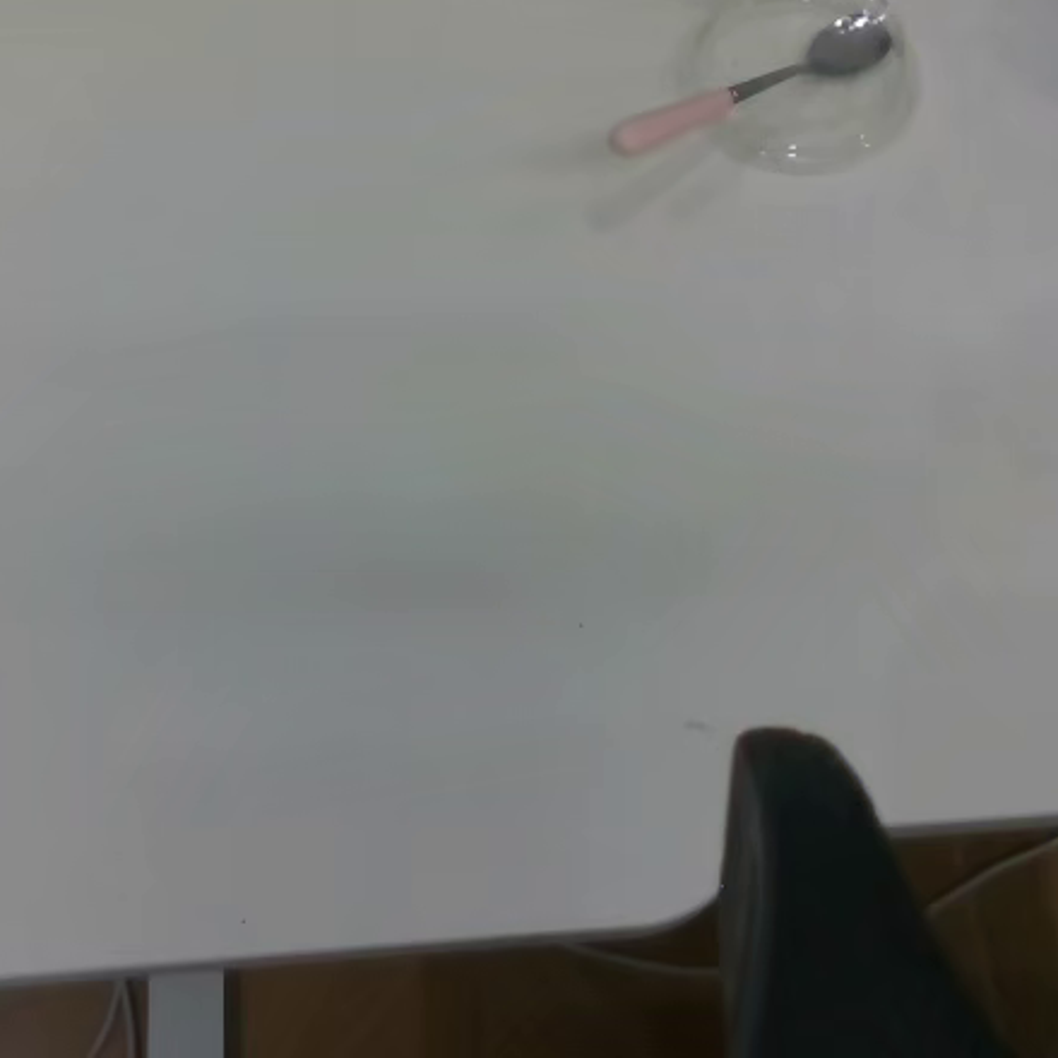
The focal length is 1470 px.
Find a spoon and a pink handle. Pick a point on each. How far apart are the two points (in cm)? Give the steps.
Spoon: at (852, 46), depth ≈ 58.4 cm
Pink handle: at (660, 126), depth ≈ 56.9 cm
Gap in the image plane ≈ 8.5 cm
Depth gap = 58.4 - 56.9 = 1.5 cm
Distance = sqrt(gap in the image plane^2 + depth gap^2) = sqrt(8.5^2 + 1.5^2) = 8.6 cm
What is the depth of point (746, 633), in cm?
48.7
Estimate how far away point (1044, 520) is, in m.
0.501
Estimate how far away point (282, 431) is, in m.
0.523
